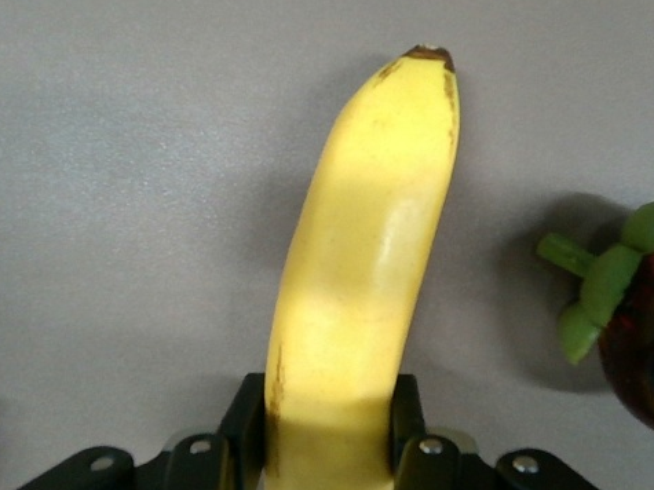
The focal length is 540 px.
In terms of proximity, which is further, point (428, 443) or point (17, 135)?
point (17, 135)

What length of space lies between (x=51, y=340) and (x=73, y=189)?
49mm

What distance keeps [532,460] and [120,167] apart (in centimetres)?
14.3

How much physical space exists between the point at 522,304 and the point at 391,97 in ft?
0.269

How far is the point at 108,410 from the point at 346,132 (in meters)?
0.120

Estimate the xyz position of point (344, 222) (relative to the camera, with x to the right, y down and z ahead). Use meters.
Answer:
(0.005, -0.006, 0.135)

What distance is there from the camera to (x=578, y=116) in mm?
164

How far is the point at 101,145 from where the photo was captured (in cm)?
17.3

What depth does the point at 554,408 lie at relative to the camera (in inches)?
6.79

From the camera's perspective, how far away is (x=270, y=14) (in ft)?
0.546

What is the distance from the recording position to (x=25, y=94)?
0.172 m

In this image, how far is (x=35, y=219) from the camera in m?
0.176

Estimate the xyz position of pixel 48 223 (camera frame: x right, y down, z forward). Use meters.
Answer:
(-0.089, -0.007, 0.175)

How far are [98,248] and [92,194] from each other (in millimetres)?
17

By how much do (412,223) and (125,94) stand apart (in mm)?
102

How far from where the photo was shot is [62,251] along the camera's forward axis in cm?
17.6

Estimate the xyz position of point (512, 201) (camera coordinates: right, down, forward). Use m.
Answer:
(0.060, -0.014, 0.167)

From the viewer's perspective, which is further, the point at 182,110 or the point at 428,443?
the point at 182,110

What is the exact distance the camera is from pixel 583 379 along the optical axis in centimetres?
17.1

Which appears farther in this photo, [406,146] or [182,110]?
[182,110]

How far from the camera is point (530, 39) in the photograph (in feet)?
0.535
